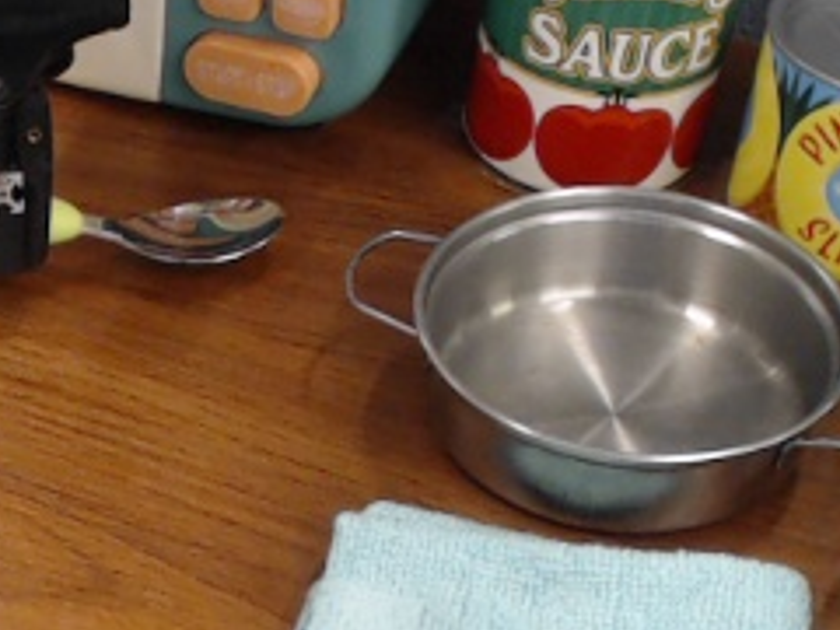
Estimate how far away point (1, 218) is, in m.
0.525
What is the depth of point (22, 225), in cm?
52.7
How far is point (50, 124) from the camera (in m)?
0.500
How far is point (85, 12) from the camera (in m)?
0.498
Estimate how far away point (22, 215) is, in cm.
52.5
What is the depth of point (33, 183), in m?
0.509
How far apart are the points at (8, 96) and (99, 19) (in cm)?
4.1
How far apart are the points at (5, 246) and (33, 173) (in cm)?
2.8
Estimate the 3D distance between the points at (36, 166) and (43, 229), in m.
0.019
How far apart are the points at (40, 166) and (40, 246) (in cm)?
2.7
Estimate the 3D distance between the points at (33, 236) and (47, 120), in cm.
3.8
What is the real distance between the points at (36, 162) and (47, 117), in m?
0.012
